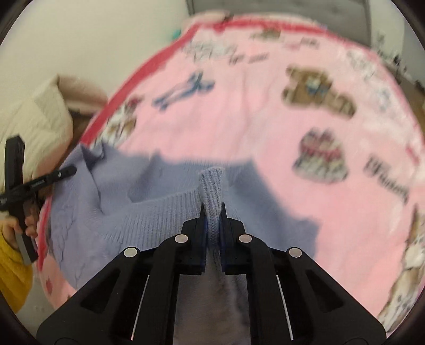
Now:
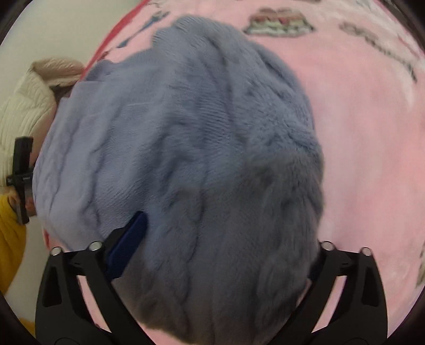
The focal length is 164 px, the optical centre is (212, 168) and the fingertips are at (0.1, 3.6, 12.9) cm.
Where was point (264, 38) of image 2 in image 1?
[307, 182]
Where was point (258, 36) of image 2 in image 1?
[302, 179]
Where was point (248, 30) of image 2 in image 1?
[296, 167]
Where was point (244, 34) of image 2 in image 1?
[293, 174]
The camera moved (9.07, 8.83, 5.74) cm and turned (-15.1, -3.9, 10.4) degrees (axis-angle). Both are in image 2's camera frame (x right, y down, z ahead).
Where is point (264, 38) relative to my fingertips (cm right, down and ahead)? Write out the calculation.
In image 1: (307, 182)
Lens distortion: too large to triangulate
Depth ≈ 13.8 cm
Right of the camera ≈ 6.0 cm
Down from the camera ≈ -15.2 cm
From the fingertips = (right, down, depth) - fingertips = (6.0, -15.2, 13.8) - (0.1, 3.6, 12.9) = (5.9, -18.8, 0.9) cm
Between the fingers? no
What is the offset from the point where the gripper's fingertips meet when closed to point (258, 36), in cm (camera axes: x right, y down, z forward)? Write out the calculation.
In image 1: (302, 179)
Lens distortion: too large to triangulate
Depth ≈ 14.2 cm
Right of the camera ≈ 5.5 cm
Down from the camera ≈ -15.8 cm
From the fingertips = (right, down, depth) - fingertips = (5.5, -15.8, 14.2) - (0.1, 3.6, 12.9) = (5.4, -19.4, 1.3) cm
Between the fingers? no
